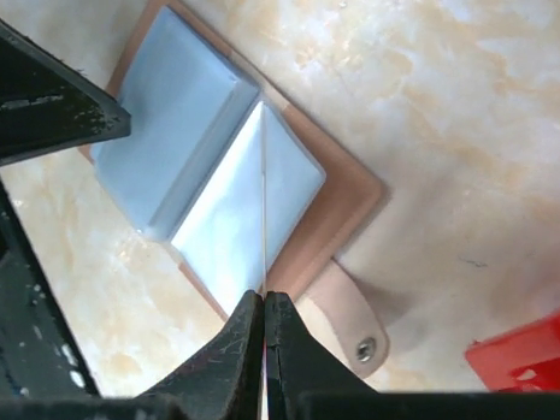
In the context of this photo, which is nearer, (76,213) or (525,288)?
(525,288)

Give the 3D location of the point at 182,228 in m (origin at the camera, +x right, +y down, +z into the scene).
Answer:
(-0.049, 0.009, 0.261)

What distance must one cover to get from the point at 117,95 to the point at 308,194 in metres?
0.12

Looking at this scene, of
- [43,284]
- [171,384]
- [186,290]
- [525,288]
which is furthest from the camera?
[43,284]

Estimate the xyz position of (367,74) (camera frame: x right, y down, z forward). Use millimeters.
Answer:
(37, -57, 222)

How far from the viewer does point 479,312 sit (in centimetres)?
20.3

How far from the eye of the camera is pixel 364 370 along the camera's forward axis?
22.1 cm

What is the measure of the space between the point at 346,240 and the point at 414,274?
0.03 m

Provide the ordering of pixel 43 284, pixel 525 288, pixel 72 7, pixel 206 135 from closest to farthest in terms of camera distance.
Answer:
pixel 525 288 < pixel 206 135 < pixel 72 7 < pixel 43 284

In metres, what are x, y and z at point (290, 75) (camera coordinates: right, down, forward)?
(0.005, -0.061, 0.240)

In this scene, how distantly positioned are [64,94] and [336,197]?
0.13 m

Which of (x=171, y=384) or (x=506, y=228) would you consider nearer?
(x=171, y=384)

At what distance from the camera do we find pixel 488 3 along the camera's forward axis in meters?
0.20

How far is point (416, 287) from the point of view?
0.706 feet

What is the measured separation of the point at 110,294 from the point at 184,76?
13.7 centimetres

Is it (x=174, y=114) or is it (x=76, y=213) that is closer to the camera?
(x=174, y=114)

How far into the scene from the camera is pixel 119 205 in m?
0.27

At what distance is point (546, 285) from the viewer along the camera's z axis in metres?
0.19

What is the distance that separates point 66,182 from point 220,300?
137 millimetres

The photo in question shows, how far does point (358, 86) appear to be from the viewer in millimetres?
224

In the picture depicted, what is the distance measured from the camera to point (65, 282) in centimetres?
32.2

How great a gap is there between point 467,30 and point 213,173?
12.6 centimetres

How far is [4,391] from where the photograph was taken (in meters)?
0.35
